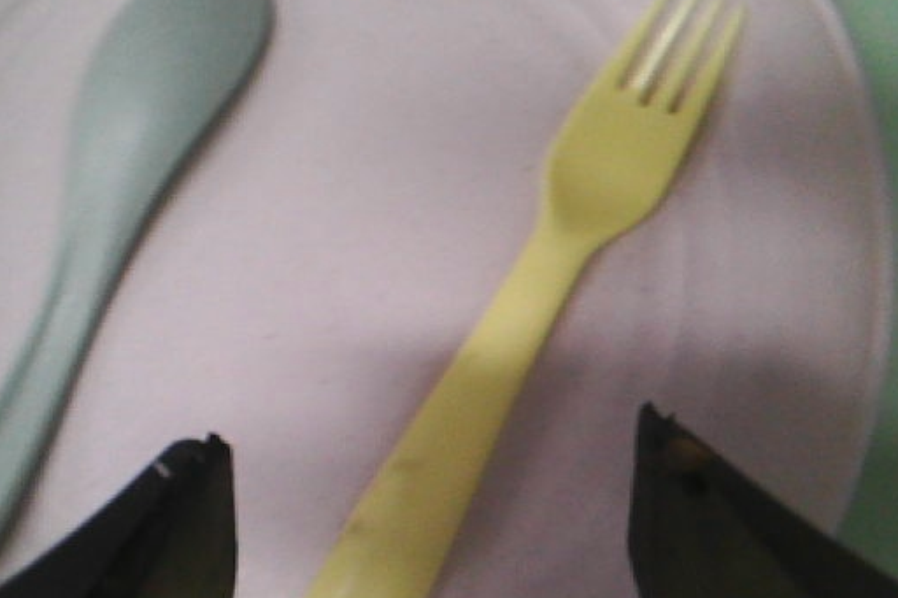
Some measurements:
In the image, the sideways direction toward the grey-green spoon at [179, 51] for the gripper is left.
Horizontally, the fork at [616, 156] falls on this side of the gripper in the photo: right
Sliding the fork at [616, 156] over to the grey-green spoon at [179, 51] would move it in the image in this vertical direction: up.
